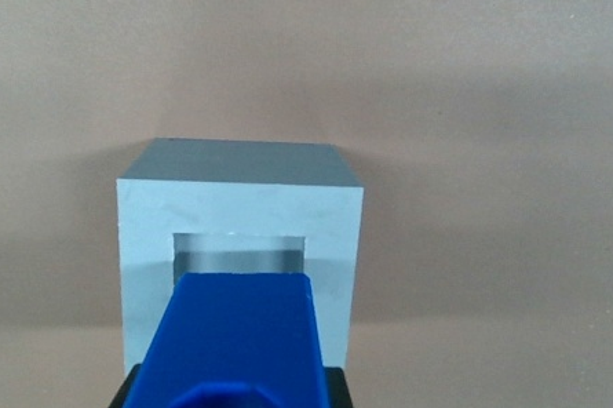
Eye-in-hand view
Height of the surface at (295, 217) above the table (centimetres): 7.9
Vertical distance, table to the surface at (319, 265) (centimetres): 8.0
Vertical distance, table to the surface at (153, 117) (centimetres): 0.0
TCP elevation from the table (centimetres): 13.4
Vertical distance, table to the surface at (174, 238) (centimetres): 7.7
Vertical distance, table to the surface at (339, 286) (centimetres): 8.0
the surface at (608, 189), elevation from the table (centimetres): 0.0
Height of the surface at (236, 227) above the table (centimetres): 8.0
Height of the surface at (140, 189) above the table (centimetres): 7.9
